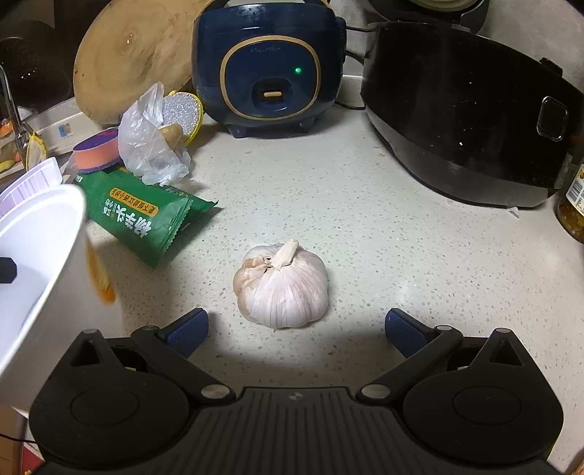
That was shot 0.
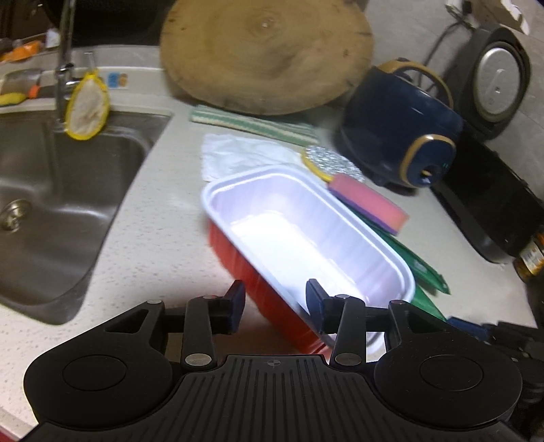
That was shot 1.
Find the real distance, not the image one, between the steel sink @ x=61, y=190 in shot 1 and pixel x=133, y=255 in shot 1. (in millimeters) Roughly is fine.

412 mm or so.

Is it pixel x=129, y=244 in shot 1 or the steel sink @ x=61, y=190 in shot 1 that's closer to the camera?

Pretty sure it's pixel x=129, y=244 in shot 1.

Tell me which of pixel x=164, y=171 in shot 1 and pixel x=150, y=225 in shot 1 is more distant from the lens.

I'd go with pixel x=164, y=171 in shot 1.

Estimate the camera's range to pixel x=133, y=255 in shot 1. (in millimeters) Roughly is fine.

Its depth is about 192 mm.

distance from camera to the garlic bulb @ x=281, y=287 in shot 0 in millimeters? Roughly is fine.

Roughly 140 mm from the viewpoint.

